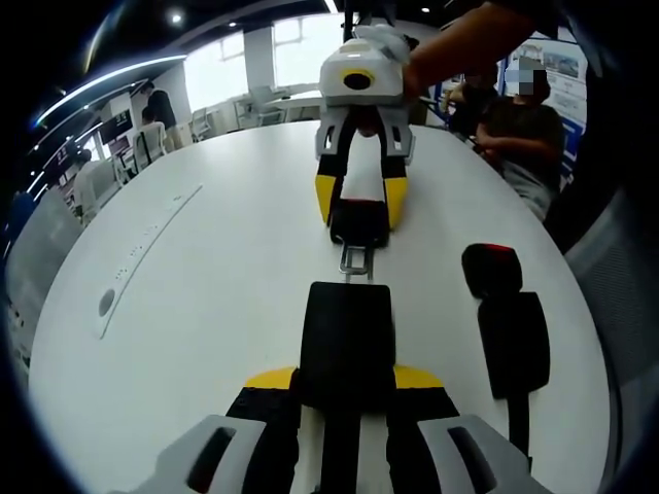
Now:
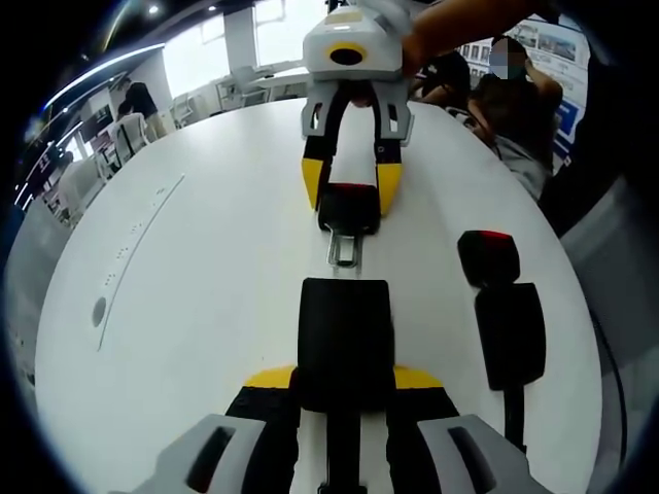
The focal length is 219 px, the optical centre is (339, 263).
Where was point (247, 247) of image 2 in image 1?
[260, 254]
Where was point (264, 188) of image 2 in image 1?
[278, 202]
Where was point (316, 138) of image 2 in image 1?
[329, 156]
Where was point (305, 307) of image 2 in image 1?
[312, 305]
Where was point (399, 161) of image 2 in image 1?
[404, 176]
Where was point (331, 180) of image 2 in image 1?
[342, 196]
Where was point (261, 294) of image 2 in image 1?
[270, 297]
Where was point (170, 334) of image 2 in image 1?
[177, 330]
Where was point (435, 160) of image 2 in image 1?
[441, 180]
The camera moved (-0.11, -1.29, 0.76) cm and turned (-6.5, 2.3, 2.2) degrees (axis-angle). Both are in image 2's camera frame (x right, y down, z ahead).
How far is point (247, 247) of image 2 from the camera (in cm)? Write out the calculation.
In image 1: (260, 254)
Lens distortion: small
Without the rotation = (260, 254) rotated by (6.5, -2.3, -2.2) degrees = (248, 232)
Disparity in y = 232 - 247 = -15 px
Pixels from centre = 232 - 263 = -31 px
Depth = (focal length × move down - pixels from centre × move ahead) / disparity = (219 × (-1.29) - (-31) × 0.76) / (-15) = (-282.51 - (-23.56)) / (-15) = -258.95 / (-15) = 17.3 cm
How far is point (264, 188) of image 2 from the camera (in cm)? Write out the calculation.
In image 1: (278, 202)
Lens distortion: too large to triangulate
Depth ≈ 22.9 cm
